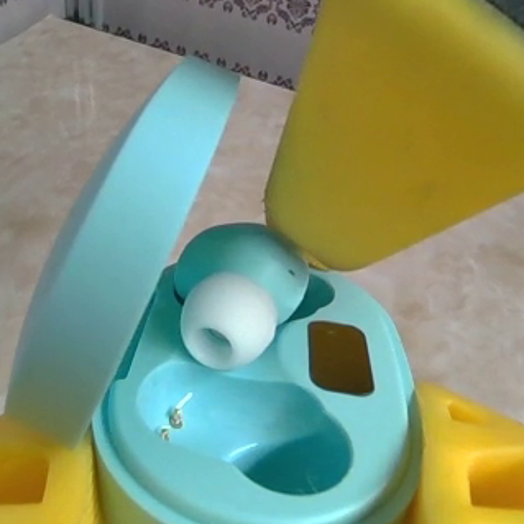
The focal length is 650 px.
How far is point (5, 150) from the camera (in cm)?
59.8
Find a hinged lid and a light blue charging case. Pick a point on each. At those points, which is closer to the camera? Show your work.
Hinged lid: at (119, 235), depth ≈ 6.1 cm
Light blue charging case: at (286, 470), depth ≈ 8.1 cm
Depths: 6.1 < 8.1
Closer to the camera: hinged lid
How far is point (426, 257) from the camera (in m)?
0.55
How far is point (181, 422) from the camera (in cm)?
8.0
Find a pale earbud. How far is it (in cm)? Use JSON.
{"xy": [242, 280], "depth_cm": 8.2}
